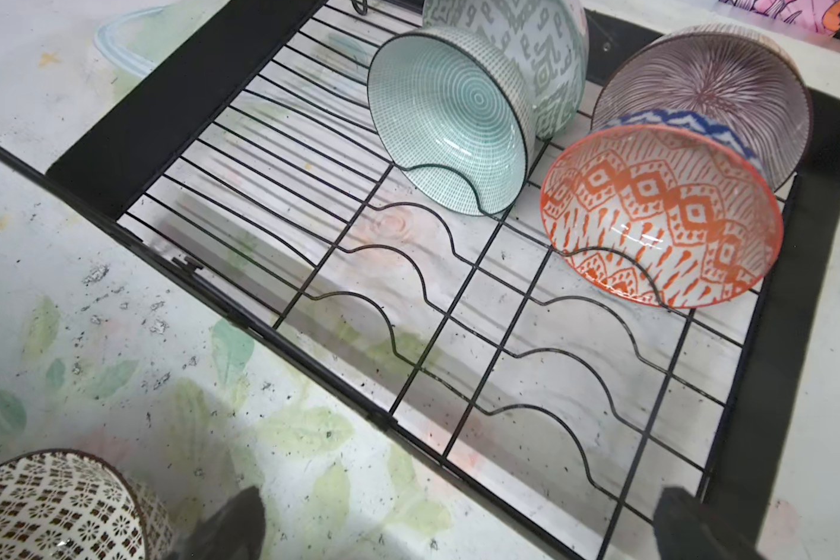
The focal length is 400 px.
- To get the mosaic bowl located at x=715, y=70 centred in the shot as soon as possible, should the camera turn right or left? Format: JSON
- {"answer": "right"}
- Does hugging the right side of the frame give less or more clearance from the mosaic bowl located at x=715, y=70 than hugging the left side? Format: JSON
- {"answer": "less"}
